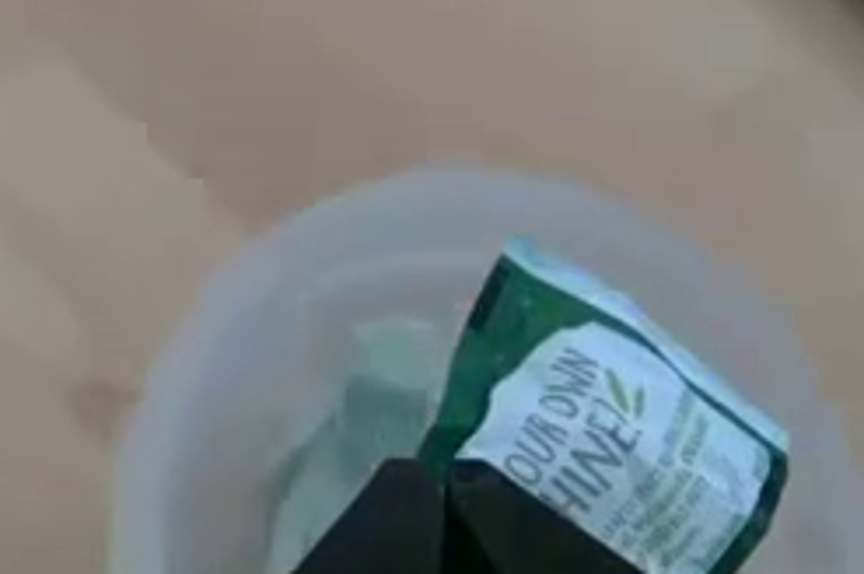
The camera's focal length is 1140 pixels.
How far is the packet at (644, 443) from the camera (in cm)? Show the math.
Actual size ≈ 3.7 cm
Opposite edges: (460, 345), (772, 511)
Size in the image = √((772 − 460)² + (511 − 345)²) = 353 px
Depth = focal length × actual size ÷ size in the image = 1140 × 3.7 ÷ 353 = 11.9 cm
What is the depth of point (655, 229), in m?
0.234
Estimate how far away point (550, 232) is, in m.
0.227
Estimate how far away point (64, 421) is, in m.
0.192
